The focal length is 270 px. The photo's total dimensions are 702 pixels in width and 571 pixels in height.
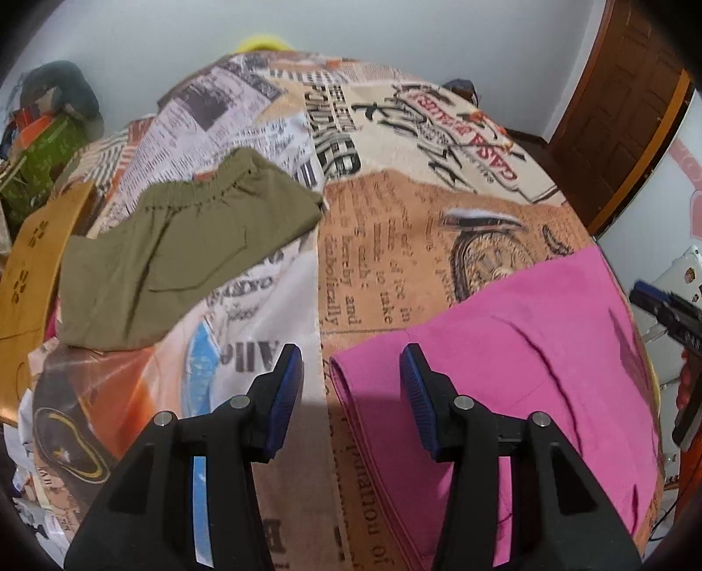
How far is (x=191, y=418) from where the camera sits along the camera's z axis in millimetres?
67

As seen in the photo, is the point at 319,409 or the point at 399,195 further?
the point at 399,195

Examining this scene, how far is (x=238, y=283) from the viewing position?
7.49 inches

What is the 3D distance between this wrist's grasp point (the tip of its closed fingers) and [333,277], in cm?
5.1

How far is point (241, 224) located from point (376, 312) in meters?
0.18

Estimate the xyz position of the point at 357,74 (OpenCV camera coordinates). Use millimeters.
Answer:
(11, -420, 425)

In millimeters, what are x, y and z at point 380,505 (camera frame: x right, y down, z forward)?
(13, 101, 90)

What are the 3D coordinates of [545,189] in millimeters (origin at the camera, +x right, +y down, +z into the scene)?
(289, -139, 310)

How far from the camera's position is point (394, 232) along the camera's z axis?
0.612 feet

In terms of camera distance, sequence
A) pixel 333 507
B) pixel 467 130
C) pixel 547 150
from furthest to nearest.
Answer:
pixel 547 150 > pixel 467 130 > pixel 333 507

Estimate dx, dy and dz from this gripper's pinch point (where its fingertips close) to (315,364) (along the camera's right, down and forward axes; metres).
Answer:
(-0.019, 0.008, 0.006)

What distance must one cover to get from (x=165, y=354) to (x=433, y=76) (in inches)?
64.85

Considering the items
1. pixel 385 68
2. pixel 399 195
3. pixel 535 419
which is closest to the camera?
pixel 535 419

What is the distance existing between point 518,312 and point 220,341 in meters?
0.18

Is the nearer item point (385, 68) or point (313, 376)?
point (313, 376)

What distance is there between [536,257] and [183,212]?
393 millimetres

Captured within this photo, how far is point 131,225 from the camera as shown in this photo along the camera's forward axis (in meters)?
0.24

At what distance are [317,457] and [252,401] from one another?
0.184 feet

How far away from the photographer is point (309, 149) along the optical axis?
27.9 centimetres

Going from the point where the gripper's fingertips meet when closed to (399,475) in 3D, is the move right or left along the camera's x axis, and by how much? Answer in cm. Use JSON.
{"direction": "right", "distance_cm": 1.9}

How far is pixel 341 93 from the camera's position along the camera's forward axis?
399 mm

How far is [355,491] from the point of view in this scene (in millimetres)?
96

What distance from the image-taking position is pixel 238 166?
279mm

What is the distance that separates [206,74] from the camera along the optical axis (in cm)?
35.5

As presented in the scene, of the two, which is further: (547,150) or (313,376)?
(547,150)

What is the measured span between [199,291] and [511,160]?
45.0cm

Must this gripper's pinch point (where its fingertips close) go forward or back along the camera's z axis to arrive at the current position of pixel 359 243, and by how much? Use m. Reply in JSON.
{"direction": "forward", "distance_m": 0.045}
